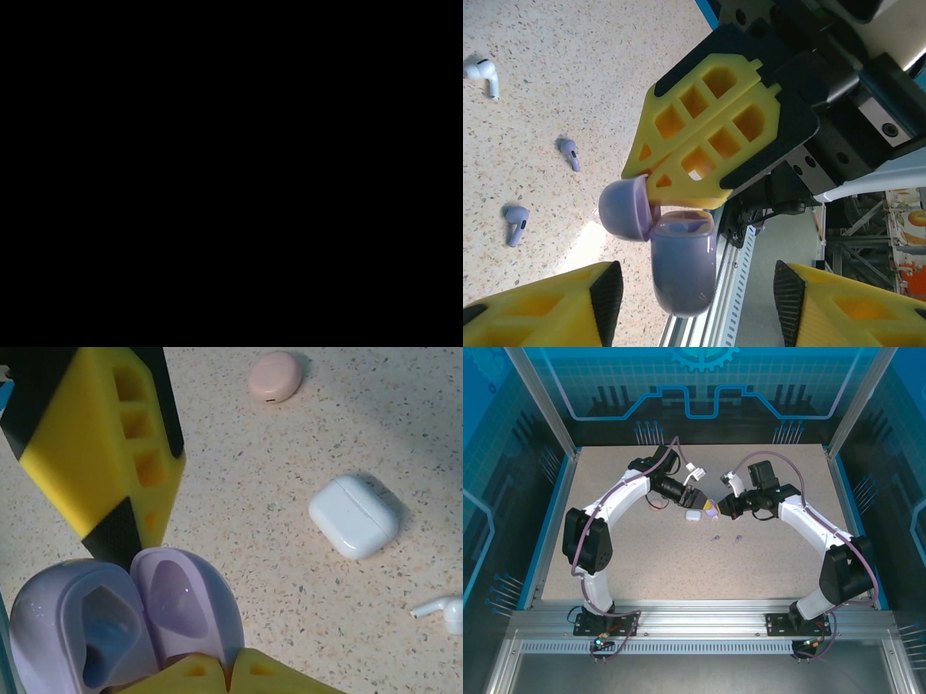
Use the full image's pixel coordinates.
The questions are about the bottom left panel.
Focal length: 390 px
Measured from the camera, the closer of the white earbud at [445, 611] and the pink case at [275, 375] is the white earbud.
For the pink case at [275, 375], the width is 48 mm.
The white earbud at [445, 611] and the pink case at [275, 375] sit about 230 mm from each other.
The distance between the lens and the shut white case at [355, 516] is 260 mm.
